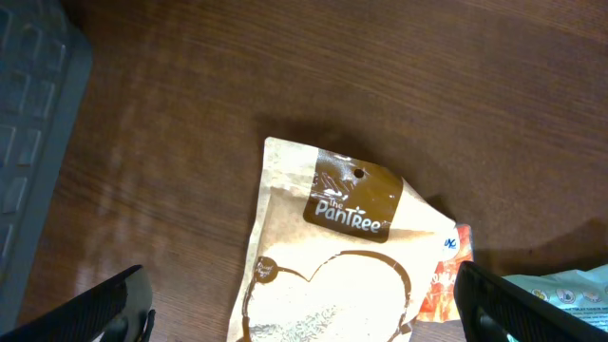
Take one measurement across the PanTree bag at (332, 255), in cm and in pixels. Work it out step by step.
Real size ≈ 15.2 cm
Endpoints: (250, 239), (432, 275)
Size in the image = sqrt((432 - 250)^2 + (275 - 239)^2) = 186 px
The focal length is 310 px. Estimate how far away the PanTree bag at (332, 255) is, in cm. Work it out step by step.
Distance from the camera = focal length * real size / size in the image = 310 * 15.2 / 186 = 25.3 cm
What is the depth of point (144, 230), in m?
0.28
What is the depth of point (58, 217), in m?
0.28
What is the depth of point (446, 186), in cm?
27.4
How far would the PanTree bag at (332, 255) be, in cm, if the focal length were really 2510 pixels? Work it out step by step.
Distance from the camera = focal length * real size / size in the image = 2510 * 15.2 / 186 = 205.1 cm
